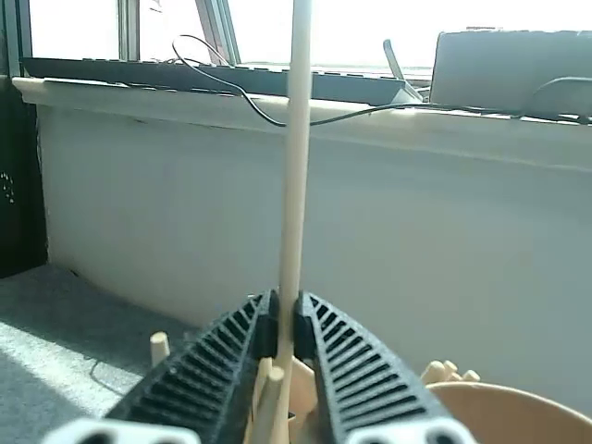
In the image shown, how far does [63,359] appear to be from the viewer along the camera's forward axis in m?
0.430

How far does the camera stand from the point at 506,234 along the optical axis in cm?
32.3

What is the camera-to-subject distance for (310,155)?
15.34 inches

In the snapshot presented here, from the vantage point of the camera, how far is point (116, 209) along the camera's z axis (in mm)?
547

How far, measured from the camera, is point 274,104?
1.169ft

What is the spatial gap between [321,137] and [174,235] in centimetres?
25.2

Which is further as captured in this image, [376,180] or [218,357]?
[376,180]

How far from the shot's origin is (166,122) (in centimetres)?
47.1

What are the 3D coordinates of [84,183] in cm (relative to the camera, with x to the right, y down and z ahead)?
(-30.1, -5.3, 56.8)

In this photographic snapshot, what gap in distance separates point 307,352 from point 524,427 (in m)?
0.078

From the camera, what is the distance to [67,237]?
61.5 cm

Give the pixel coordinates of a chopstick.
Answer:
(298, 166)

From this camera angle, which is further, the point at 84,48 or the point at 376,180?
the point at 84,48

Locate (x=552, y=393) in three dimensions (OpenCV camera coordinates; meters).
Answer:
(0.197, 0.137, 0.334)

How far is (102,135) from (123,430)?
53.2cm

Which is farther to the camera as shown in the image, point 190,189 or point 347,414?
point 190,189

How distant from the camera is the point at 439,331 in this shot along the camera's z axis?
0.369 meters

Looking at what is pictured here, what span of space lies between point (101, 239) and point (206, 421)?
1.850 feet
